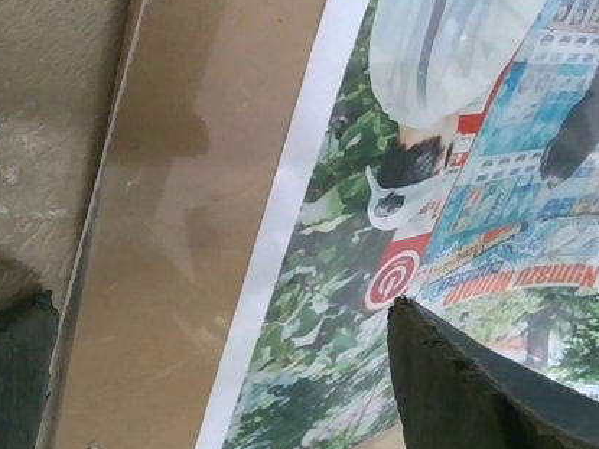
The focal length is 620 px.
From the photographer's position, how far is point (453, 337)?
0.117 m

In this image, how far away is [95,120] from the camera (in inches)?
4.94

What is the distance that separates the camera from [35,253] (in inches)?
5.31

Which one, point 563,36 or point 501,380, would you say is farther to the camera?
point 563,36

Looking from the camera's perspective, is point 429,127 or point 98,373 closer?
point 98,373

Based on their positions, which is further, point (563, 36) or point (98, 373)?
point (563, 36)

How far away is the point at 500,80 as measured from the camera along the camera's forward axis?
0.674 ft

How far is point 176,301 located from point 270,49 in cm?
7.5

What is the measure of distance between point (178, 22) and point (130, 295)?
0.074 meters

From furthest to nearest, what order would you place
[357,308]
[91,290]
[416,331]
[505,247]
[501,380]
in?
[505,247] → [357,308] → [91,290] → [416,331] → [501,380]

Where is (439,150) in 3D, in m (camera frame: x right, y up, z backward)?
(0.046, 0.024, -0.206)

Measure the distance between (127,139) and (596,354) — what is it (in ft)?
1.072

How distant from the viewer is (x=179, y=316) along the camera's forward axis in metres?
0.179

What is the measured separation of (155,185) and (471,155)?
4.71 inches

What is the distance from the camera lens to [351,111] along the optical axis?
171mm

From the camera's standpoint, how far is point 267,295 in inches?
7.84

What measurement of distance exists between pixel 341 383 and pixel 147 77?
18.0 cm

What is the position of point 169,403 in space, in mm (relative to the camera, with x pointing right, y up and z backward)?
(-43, -58, -201)

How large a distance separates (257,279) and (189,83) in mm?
76

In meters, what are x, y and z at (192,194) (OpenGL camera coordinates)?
(-0.027, 0.008, -0.155)

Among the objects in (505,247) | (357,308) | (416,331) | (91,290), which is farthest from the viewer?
(505,247)

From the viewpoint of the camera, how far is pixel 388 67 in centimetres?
17.0

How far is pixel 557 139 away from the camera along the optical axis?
0.807 ft
